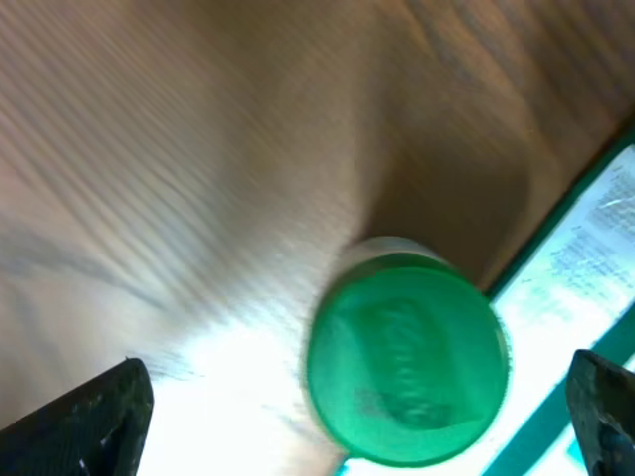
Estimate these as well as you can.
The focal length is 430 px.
(1) Lateral offset direction of the green lid relative to the TCP: left or right?
Solution: Right
(2) What's the left-right separation from the fingertips to the green packet near x=626, y=284? In centimetres, please. No need to be exact. Say it as you would aloud.
Solution: Right by thirteen centimetres
